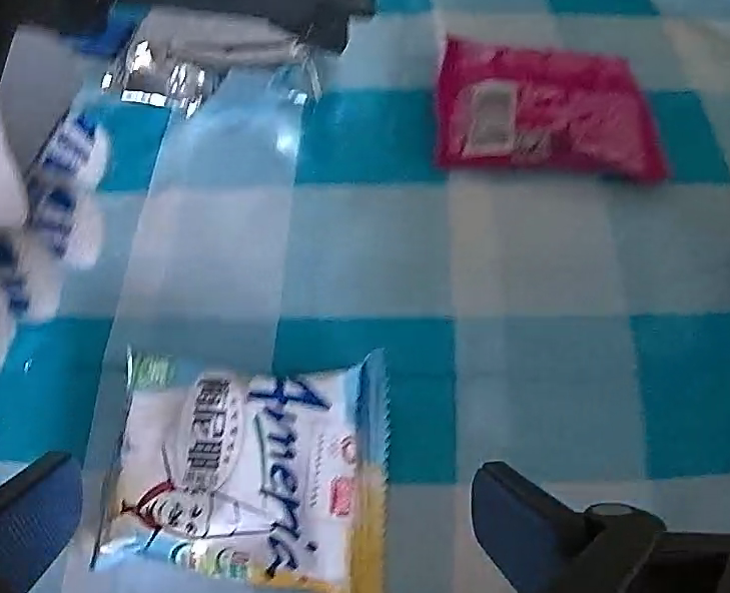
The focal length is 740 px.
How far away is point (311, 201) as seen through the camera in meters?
0.264

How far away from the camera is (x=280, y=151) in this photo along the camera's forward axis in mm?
279

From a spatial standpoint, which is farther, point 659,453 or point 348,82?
point 348,82

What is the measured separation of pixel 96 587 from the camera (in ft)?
0.641

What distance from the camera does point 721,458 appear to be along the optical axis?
0.203m

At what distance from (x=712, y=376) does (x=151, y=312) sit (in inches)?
7.25

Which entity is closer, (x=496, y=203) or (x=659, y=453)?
(x=659, y=453)

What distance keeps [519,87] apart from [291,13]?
11.1 centimetres

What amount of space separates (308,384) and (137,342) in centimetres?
6.7

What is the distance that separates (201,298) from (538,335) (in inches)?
4.33

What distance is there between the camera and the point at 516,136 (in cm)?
26.1

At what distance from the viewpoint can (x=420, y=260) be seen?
0.247 m

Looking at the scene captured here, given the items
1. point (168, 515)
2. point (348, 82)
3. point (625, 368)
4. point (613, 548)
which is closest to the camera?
point (613, 548)

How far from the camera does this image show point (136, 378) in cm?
20.8

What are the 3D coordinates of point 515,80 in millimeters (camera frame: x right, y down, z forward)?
(59, -81, 273)

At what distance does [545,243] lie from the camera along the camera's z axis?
24.7cm

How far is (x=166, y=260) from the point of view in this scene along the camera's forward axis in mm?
254

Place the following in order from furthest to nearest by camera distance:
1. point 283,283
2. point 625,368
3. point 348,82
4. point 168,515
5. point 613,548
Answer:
point 348,82, point 283,283, point 625,368, point 168,515, point 613,548

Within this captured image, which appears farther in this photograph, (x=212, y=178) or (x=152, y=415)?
(x=212, y=178)

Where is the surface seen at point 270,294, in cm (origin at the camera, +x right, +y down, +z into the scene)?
(-3.1, 0.0, 24.3)

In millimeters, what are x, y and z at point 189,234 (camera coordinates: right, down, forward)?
(-62, -22, 259)

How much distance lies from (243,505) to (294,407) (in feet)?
0.099

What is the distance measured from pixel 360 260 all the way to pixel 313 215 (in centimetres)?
2.6
